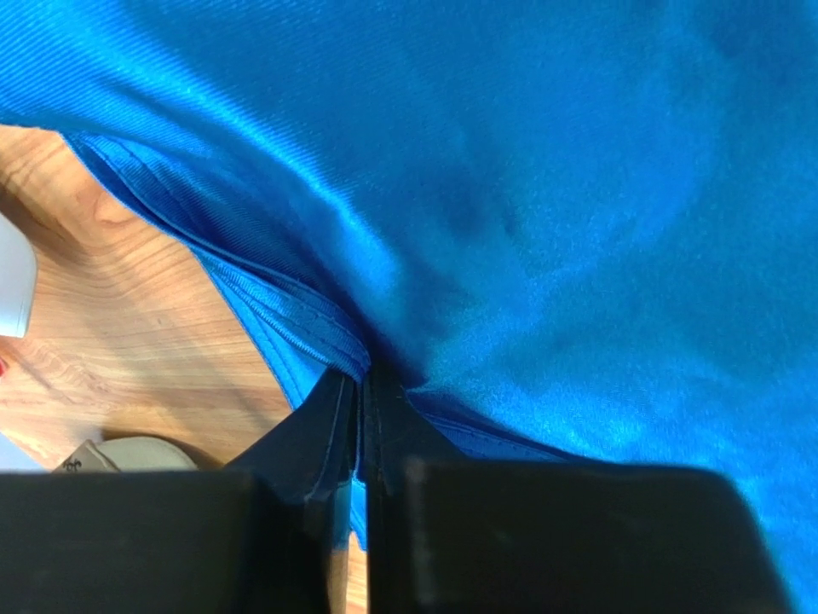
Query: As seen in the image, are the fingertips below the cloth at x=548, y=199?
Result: yes
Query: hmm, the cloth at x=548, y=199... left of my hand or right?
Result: right
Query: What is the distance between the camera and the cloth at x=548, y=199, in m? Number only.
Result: 0.101
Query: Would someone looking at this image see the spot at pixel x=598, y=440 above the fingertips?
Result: no
